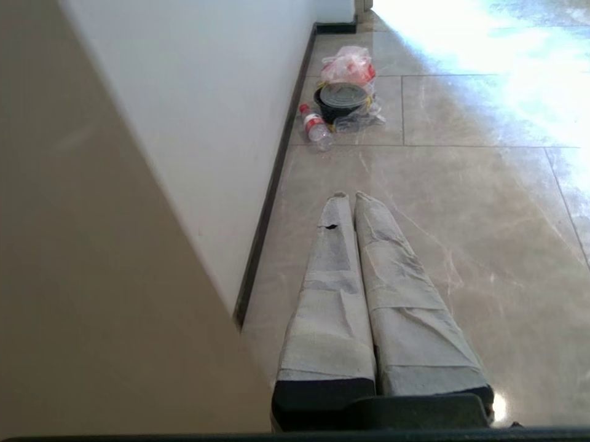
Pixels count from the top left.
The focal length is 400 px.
Which sits closer to the camera, the spot at (21,171) or the spot at (246,54), in this frame?
the spot at (21,171)
Which object has the greater depth, the spot at (239,194) or the spot at (296,232)?
the spot at (296,232)
camera to the spot at (468,223) distance pls
[centimetres] A rough figure will do.
100 centimeters
How far does the spot at (104,393) sit from the spot at (21,171) in centimetres? A rough figure will do.
12 centimeters
Is the spot at (104,393) farther from the camera than the spot at (309,51), or is it the other way around?
the spot at (309,51)
Measure how far the spot at (239,194) and the spot at (246,54) are from each other. [centimetres] A rough figure will do.
31 centimeters
Next, the distance between the spot at (309,51) and the spot at (296,232). [centimetres] A rough figure will do.
95 centimeters
